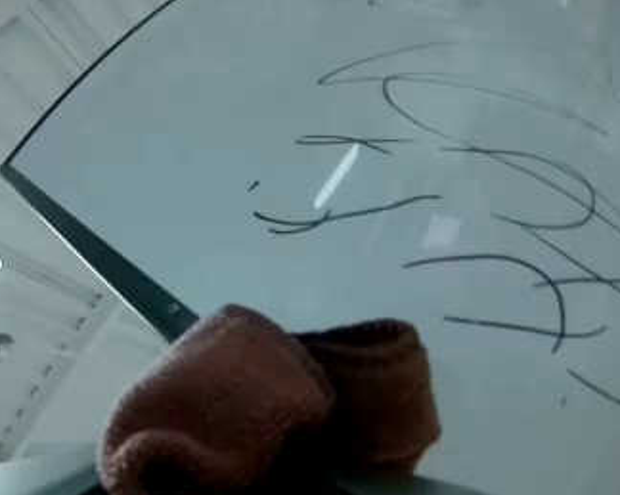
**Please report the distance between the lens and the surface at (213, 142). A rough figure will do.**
0.18 m

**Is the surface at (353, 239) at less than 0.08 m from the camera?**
No

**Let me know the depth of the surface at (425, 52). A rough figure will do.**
0.21 m

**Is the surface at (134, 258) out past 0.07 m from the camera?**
Yes

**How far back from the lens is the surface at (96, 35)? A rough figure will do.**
1.10 m

